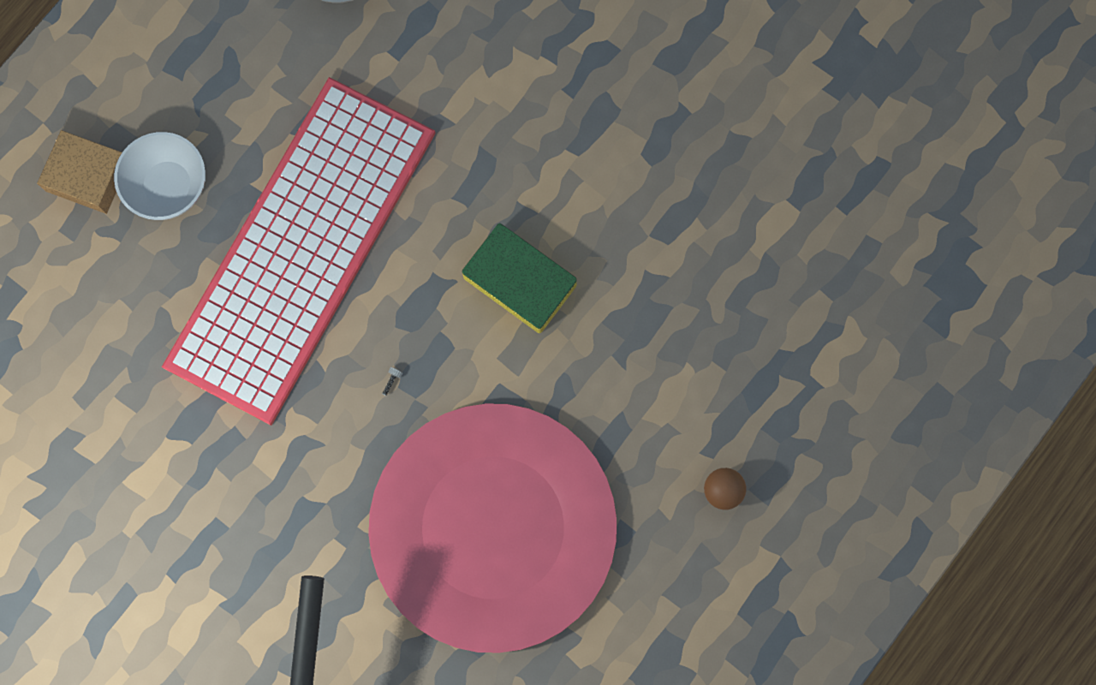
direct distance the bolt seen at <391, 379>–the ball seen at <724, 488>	36 centimetres
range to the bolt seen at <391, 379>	166 centimetres
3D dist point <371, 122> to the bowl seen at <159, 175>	23 centimetres
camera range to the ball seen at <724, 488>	161 centimetres
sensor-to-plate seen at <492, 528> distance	164 centimetres
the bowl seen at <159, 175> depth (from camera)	171 centimetres
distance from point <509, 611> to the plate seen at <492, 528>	9 centimetres
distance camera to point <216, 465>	166 centimetres
